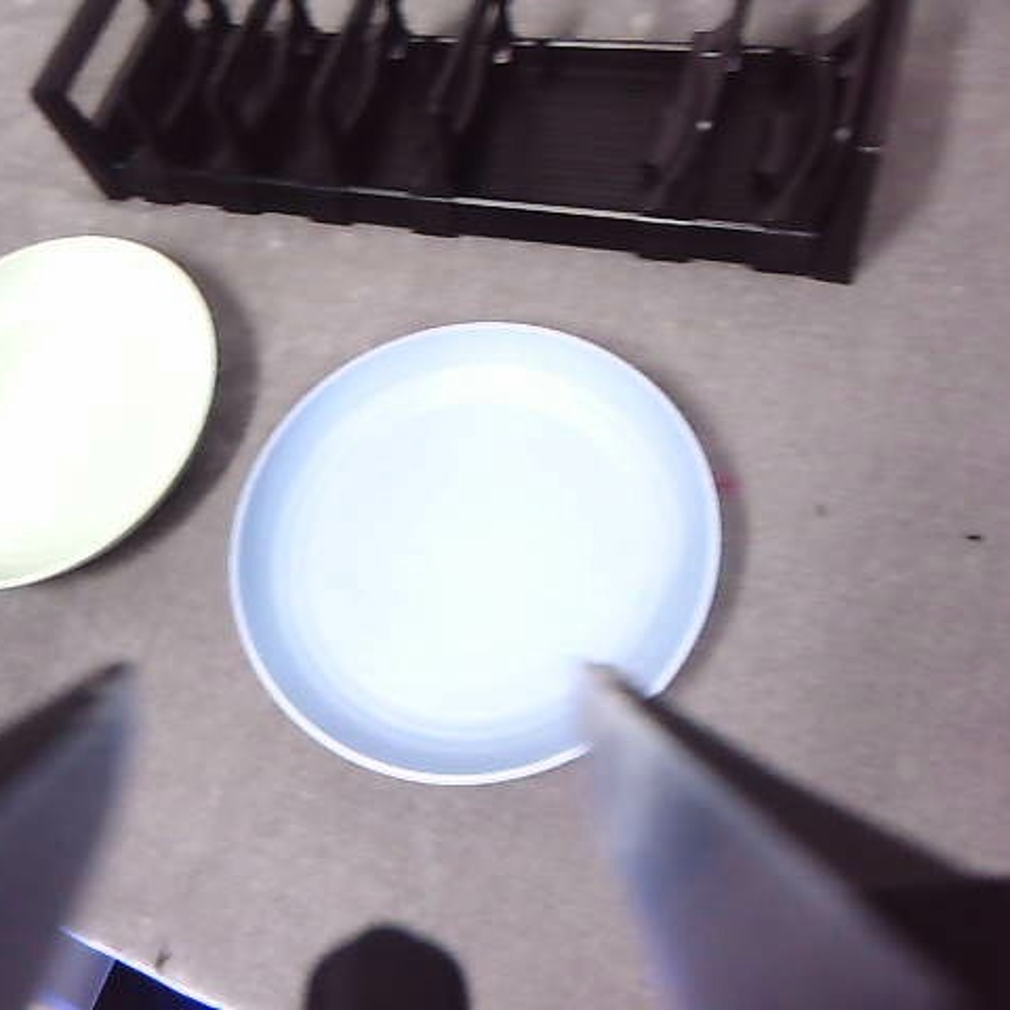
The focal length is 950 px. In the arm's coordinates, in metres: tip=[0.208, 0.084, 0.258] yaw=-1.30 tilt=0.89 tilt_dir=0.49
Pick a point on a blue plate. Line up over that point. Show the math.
Blue plate: pixel (476, 546)
Where the gripper would land: (538, 884)
Error right in the picture ~ -0.016 m
Error up in the picture ~ 0.134 m
Picture right, in the arm's axes = (cos(yaw), sin(yaw)) = (cos(-1.30), sin(-1.30)) = (0.267, -0.964)
Picture up, in the arm's axes = (-sin(yaw), cos(yaw)) = (0.964, 0.267)
Move = error right * picture right + error up * picture up = -0.016 * (0.267, -0.964) + 0.134 * (0.964, 0.267) = (0.125, 0.051) m
Goal = tip + move = (0.208, 0.084) + (0.125, 0.051) = (0.333, 0.135) m
Distance to move = sqrt(0.125**2 + 0.051**2) = 0.135 m
Lined up before moving (within 0.02 m)? 0.135 >= 0.02, so no
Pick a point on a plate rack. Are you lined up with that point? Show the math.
Plate rack: pixel (485, 118)
Where the gripper would land: (538, 884)
Error right in the picture ~ 0.002 m
Error up in the picture ~ 0.362 m
Picture right, in the arm's axes = (cos(yaw), sin(yaw)) = (cos(-1.30), sin(-1.30)) = (0.267, -0.964)
Picture up, in the arm's axes = (-sin(yaw), cos(yaw)) = (0.964, 0.267)
Move = error right * picture right + error up * picture up = 0.002 * (0.267, -0.964) + 0.362 * (0.964, 0.267) = (0.350, 0.095) m
Goal = tip + move = (0.208, 0.084) + (0.350, 0.095) = (0.558, 0.179) m
Distance to move = sqrt(0.350**2 + 0.095**2) = 0.363 m
Lined up (within 0.02 m)? 0.363 >= 0.02, so no
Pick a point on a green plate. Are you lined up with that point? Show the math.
Green plate: pixel (36, 407)
Where the gripper would land: (538, 884)
Error right in the picture ~ -0.245 m
Error up in the picture ~ 0.239 m
Picture right, in the arm's axes = (cos(yaw), sin(yaw)) = (cos(-1.30), sin(-1.30)) = (0.267, -0.964)
Picture up, in the arm's axes = (-sin(yaw), cos(yaw)) = (0.964, 0.267)
Move = error right * picture right + error up * picture up = -0.245 * (0.267, -0.964) + 0.239 * (0.964, 0.267) = (0.165, 0.300) m
Goal = tip + move = (0.208, 0.084) + (0.165, 0.300) = (0.373, 0.384) m
Distance to move = sqrt(0.165**2 + 0.300**2) = 0.342 m
Lined up (within 0.02 m)? 0.342 >= 0.02, so no
